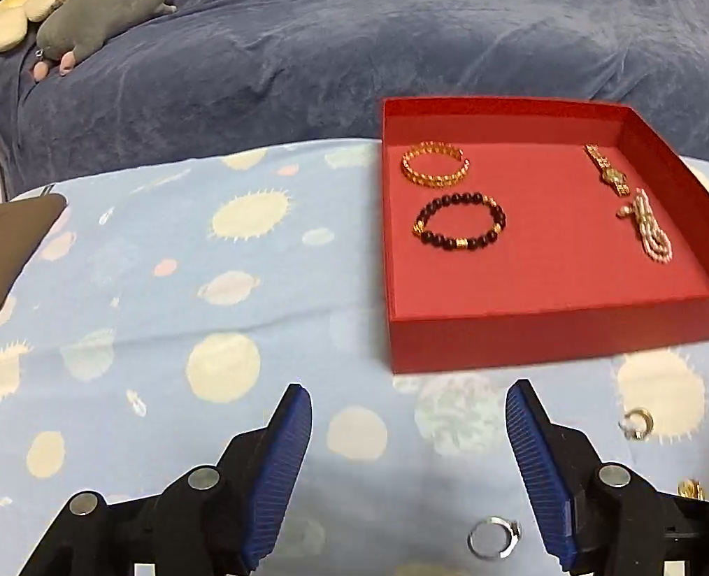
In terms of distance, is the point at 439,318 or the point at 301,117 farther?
the point at 301,117

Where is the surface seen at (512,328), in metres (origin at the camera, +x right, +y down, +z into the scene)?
(0.074, 0.020, 0.194)

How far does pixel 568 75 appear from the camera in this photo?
2.194ft

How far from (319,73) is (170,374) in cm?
65.3

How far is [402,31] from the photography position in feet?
2.249

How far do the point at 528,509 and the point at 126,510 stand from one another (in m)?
0.170

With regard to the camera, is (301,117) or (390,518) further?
(301,117)

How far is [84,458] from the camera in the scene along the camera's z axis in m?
0.204

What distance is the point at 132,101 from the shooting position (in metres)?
0.756

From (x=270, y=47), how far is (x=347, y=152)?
491mm

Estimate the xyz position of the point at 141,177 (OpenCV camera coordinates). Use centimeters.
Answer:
(-21.7, -10.9, 39.1)

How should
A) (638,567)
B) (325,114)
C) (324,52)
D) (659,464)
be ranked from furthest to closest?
(325,114) > (324,52) > (659,464) > (638,567)

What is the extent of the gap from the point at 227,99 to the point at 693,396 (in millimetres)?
837

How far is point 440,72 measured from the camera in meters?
0.701

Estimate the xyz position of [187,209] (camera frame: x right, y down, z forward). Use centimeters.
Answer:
(-14.3, -6.5, 34.5)

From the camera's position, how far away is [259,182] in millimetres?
361

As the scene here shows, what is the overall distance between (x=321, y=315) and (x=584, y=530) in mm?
207

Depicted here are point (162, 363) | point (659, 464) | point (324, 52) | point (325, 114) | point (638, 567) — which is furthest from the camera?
point (325, 114)

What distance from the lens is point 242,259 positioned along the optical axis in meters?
0.297

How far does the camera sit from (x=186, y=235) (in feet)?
1.059

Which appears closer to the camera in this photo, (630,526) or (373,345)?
(630,526)

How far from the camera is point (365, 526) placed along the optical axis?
17.5 centimetres

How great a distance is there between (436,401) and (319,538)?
91mm
